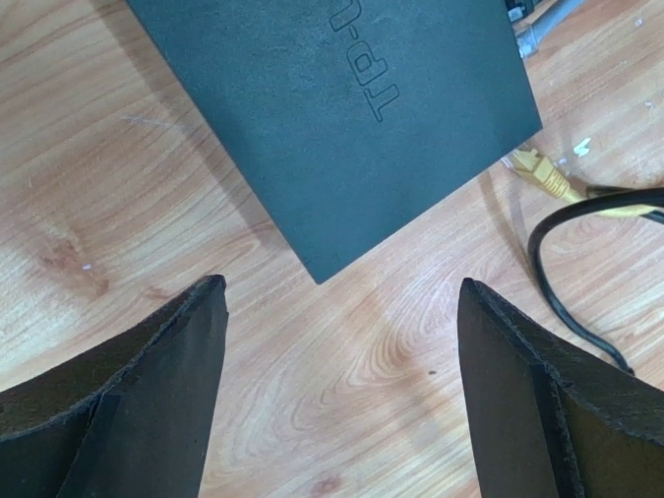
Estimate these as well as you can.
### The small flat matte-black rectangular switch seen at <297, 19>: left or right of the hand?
left

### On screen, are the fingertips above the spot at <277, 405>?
yes

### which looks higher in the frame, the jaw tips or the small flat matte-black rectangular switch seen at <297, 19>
the small flat matte-black rectangular switch seen at <297, 19>

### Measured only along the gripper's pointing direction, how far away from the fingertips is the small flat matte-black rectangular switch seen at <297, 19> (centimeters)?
7.5cm

